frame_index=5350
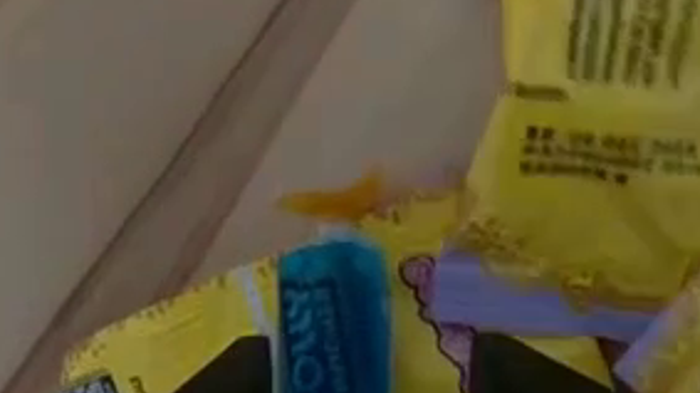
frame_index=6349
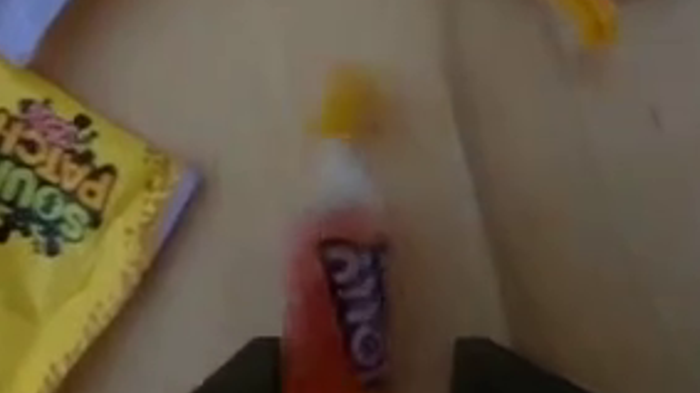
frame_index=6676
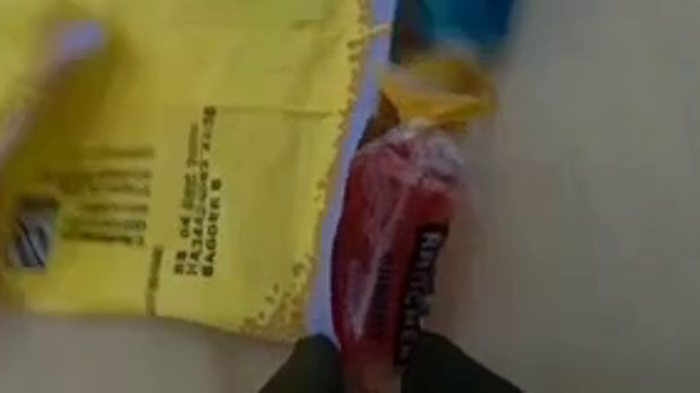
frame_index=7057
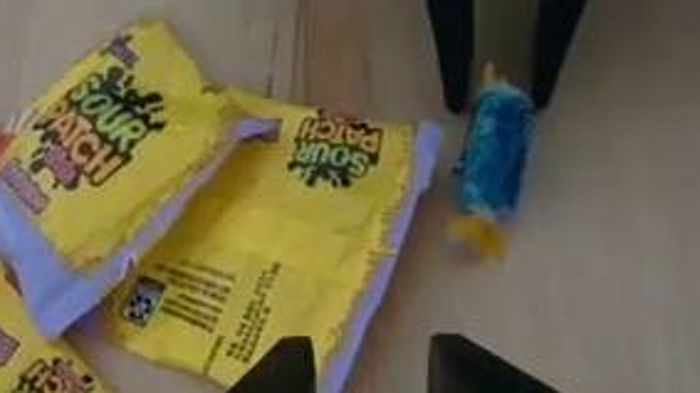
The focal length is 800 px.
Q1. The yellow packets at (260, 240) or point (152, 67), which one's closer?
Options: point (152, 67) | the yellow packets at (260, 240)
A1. the yellow packets at (260, 240)

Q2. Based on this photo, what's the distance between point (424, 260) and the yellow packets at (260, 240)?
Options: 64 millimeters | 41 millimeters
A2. 41 millimeters

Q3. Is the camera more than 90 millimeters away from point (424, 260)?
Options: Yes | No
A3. Yes

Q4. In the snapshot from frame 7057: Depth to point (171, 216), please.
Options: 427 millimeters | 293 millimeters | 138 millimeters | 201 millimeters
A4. 201 millimeters

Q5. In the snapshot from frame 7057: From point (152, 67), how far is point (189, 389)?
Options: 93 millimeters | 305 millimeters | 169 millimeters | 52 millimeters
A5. 93 millimeters

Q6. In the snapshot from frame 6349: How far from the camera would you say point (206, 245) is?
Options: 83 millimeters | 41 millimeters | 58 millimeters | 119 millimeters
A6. 119 millimeters

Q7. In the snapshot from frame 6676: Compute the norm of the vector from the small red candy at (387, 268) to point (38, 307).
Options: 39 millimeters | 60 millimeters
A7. 60 millimeters

